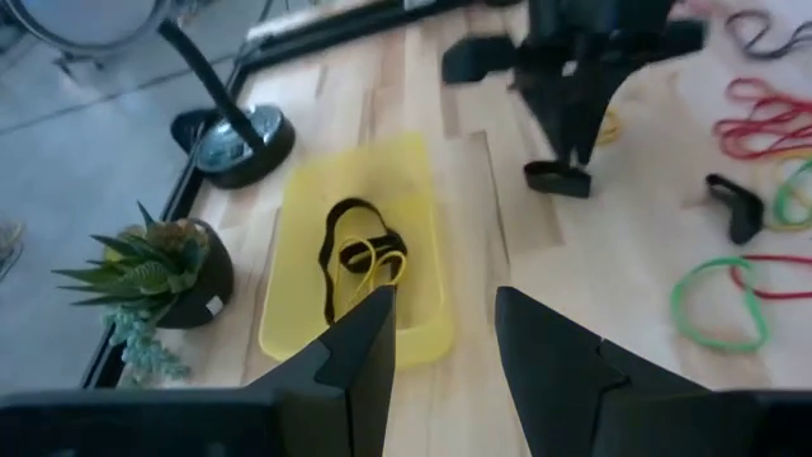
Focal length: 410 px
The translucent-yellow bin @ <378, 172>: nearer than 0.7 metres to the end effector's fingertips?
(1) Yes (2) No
1
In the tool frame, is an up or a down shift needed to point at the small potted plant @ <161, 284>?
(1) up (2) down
2
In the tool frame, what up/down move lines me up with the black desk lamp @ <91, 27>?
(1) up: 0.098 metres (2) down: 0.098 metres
1
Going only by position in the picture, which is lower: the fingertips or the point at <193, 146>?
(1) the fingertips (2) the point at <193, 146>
1
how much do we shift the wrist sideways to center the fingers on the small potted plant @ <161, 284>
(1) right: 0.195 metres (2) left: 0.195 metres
2
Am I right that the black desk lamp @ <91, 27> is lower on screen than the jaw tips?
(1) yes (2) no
2
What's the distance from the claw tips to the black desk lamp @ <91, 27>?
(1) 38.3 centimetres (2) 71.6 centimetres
1
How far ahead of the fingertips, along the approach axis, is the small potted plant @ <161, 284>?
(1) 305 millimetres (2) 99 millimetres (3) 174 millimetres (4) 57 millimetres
3
